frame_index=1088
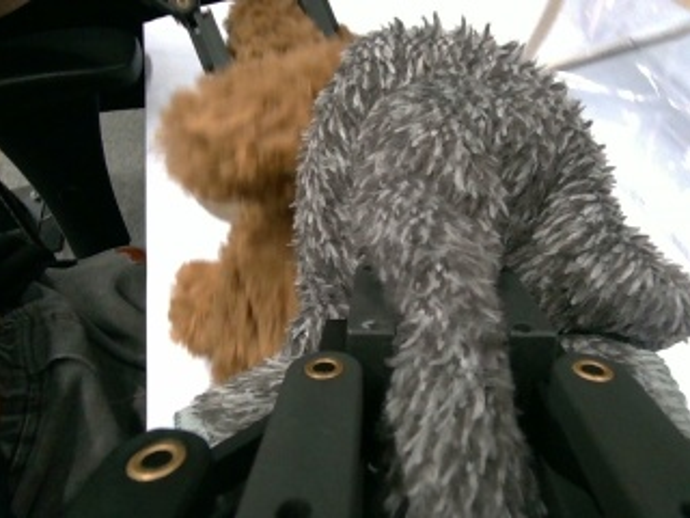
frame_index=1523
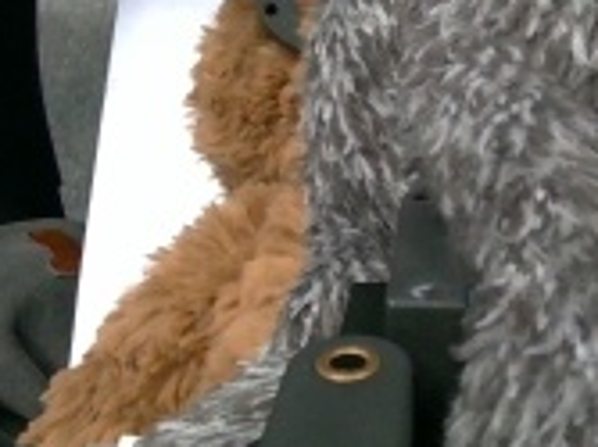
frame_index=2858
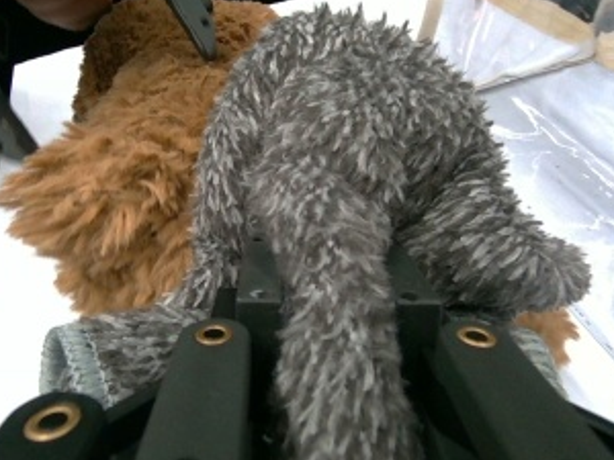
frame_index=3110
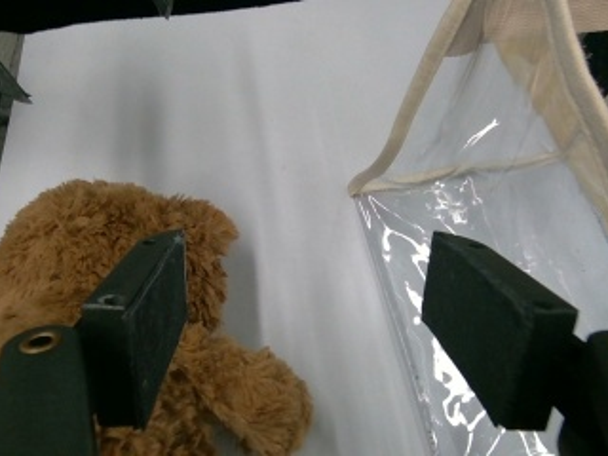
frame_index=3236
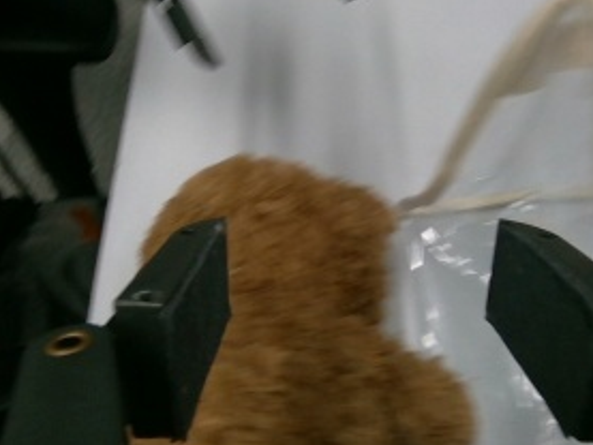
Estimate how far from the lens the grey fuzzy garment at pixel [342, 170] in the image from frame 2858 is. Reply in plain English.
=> Somewhere near 8.8 centimeters.
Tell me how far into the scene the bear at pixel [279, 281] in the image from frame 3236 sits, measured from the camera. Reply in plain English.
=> 20.6 centimeters.
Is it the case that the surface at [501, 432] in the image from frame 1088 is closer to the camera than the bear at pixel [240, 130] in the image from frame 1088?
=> Yep
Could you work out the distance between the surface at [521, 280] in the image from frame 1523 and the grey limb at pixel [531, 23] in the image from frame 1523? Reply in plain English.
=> 3.4 centimeters or so.
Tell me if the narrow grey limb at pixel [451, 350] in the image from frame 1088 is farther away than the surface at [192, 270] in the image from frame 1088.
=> Nope
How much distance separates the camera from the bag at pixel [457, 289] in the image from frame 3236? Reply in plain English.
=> It's about 32.0 centimeters away.
